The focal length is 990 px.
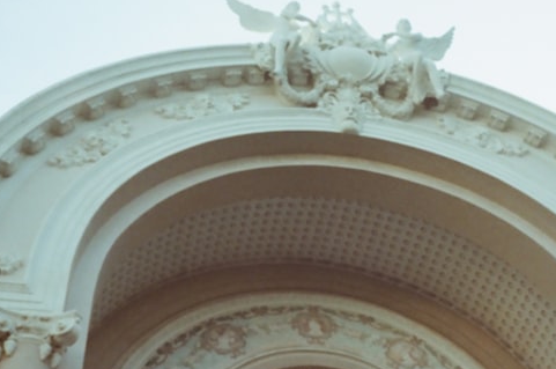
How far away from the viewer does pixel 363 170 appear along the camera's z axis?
14.8m

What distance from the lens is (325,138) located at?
577 inches

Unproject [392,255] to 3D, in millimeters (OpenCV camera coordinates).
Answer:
(1844, 1137, 15884)

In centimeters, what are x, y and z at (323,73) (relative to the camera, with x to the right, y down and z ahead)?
(70, -171, 1536)

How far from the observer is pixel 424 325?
16.0m

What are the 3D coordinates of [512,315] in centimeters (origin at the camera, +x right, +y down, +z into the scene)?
(368, 205, 1524)

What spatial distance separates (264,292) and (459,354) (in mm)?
3319

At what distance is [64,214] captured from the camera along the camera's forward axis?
1254cm

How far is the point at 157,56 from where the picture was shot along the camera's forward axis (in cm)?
1470

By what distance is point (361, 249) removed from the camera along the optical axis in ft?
52.3

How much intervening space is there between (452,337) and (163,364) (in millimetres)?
4643

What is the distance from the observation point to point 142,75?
14463 millimetres

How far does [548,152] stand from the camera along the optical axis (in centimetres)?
1499

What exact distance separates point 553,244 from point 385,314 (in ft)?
10.7

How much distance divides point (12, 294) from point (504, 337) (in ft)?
26.2

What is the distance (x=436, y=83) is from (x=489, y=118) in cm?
100

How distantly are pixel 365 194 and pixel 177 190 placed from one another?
294cm

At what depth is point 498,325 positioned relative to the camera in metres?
15.6
